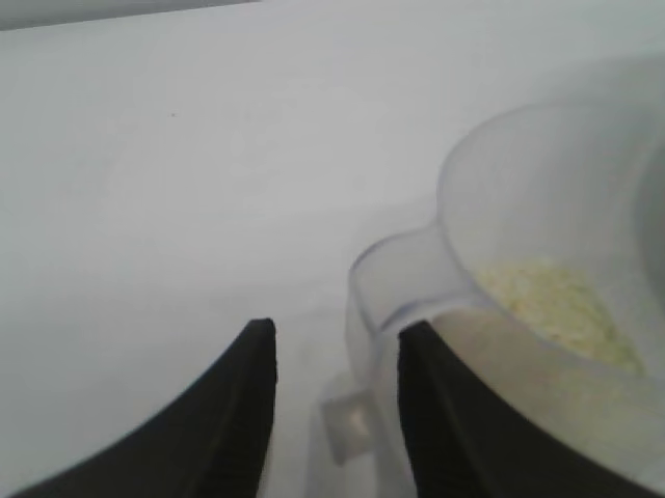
Question: Tell me which of the surface at [271, 173] and the surface at [304, 279] sits nearer to the lens.
Answer: the surface at [304, 279]

Question: Please compare the surface at [191, 38] and the surface at [537, 106] and say which is nearer to the camera.
Answer: the surface at [537, 106]

Question: How do the surface at [239, 277] and the surface at [388, 98] compare, which is closer to the camera?
Answer: the surface at [239, 277]

Question: So how far away from us is the surface at [244, 103] in this picture in inches?
Answer: 10.3 in

